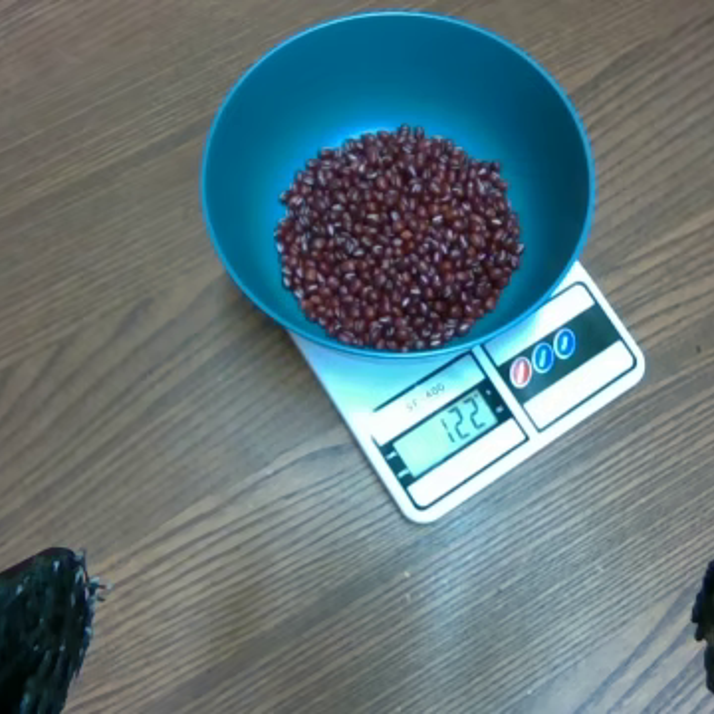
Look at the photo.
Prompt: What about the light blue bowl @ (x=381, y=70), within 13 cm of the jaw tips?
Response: no

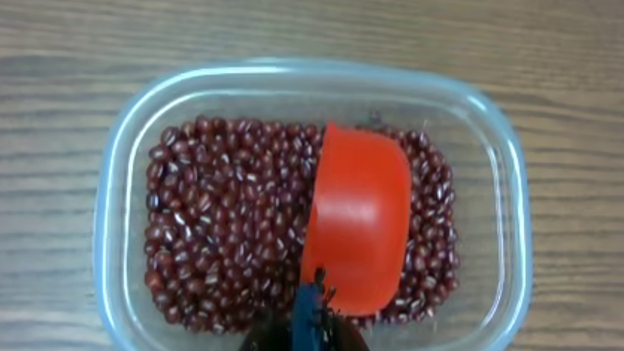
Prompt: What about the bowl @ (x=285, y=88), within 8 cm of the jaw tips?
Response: no

